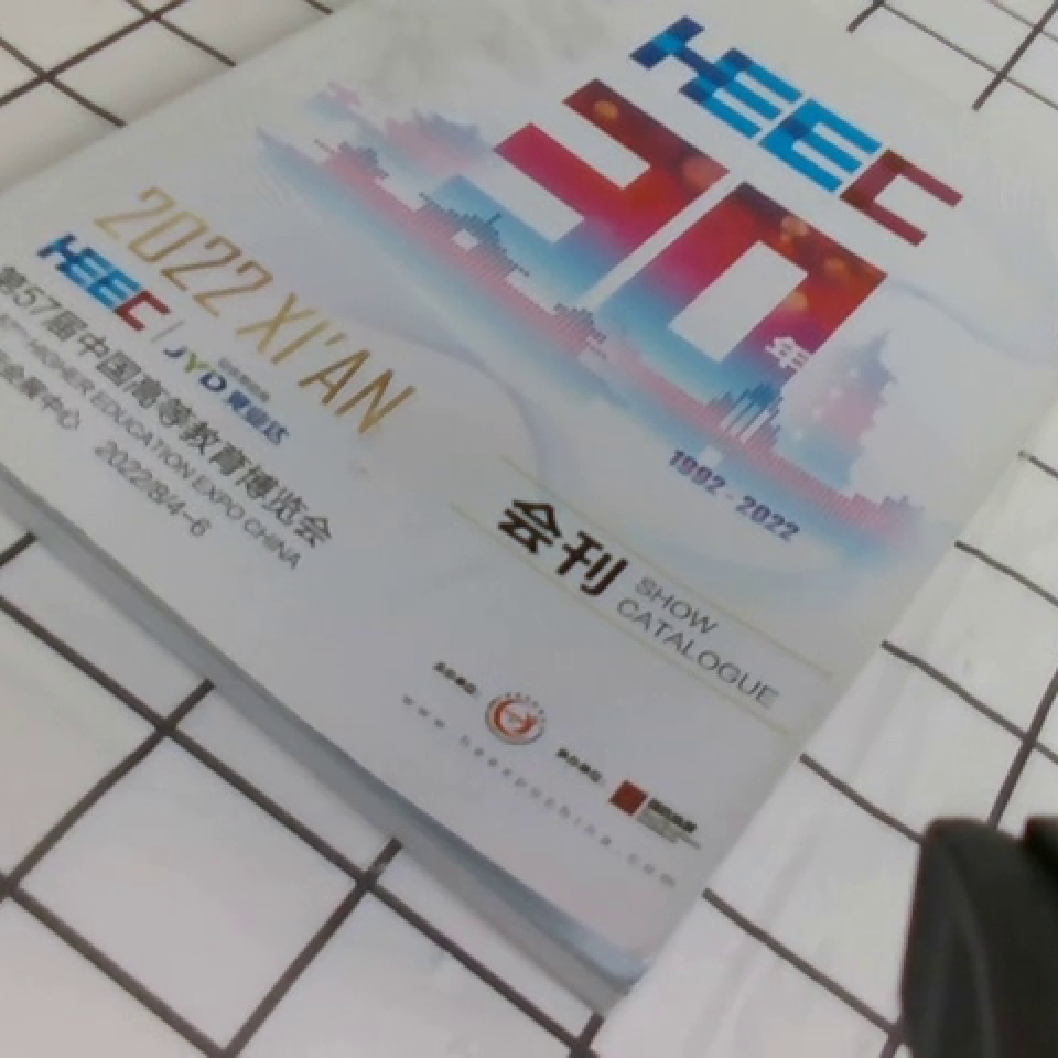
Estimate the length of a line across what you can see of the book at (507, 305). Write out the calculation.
True span ~ 20.9 cm
Edge pixels: (229, 75), (893, 625)
Span in the image = sqrt((893 - 229)**2 + (625 - 75)**2) = 862 px
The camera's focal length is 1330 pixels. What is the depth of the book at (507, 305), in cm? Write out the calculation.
Distance from the camera = focal length * true span / span in the image = 1330 * 20.9 / 862 = 32.2 cm
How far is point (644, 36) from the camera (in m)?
0.39
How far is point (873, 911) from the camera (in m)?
0.27
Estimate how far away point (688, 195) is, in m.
0.36
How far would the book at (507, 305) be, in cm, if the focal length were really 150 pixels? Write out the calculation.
Distance from the camera = focal length * true span / span in the image = 150 * 20.9 / 862 = 3.6 cm
